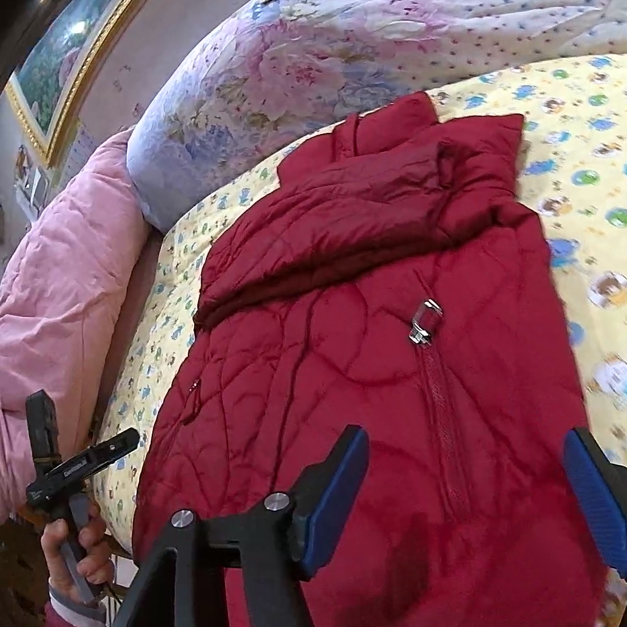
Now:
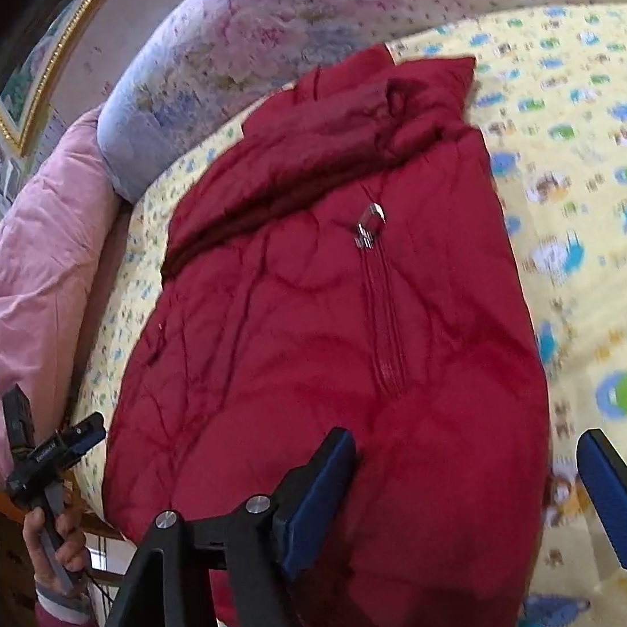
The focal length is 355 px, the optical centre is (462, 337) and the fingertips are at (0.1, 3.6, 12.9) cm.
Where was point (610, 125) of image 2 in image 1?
out of view
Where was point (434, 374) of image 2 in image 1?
[504, 508]
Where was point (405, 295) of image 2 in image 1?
[469, 413]
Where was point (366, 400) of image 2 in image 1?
[434, 527]
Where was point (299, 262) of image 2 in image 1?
[347, 346]
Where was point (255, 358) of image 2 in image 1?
[306, 449]
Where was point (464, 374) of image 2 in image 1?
[533, 513]
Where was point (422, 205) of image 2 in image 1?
[483, 306]
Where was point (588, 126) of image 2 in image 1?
out of view
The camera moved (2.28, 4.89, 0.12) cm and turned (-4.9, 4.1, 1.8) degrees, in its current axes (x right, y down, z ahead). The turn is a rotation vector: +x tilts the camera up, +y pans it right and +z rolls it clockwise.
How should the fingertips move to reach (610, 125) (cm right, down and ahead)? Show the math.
Same point in image 1: out of view, so can't triangulate
Estimated depth ≈ 23.9 cm
Right of the camera ≈ 12.4 cm
Down from the camera ≈ -17.8 cm
From the fingertips = (right, down, depth) − fingertips = (12.4, -17.8, 23.9) − (0.1, 3.6, 12.9) = (12.3, -21.4, 11.0) cm
Is that point where the fingertips would close? no
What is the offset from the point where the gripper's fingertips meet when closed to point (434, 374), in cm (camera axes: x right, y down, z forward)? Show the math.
Same point in image 1: (504, 508)
Lens distortion: too large to triangulate
Estimated depth ≈ 15.2 cm
Right of the camera = (x − centre x) × depth / focal length = (434 − 462) × 15.2 / 355 = -1.2 cm
Down from the camera = (y − centre y) × depth / focal length = (374 − 337) × 15.2 / 355 = 1.6 cm
From the fingertips = (right, down, depth) − fingertips = (-1.2, 1.6, 15.2) − (0.1, 3.6, 12.9) = (-1.3, -2.0, 2.3) cm
Is that point where the fingertips would close? no
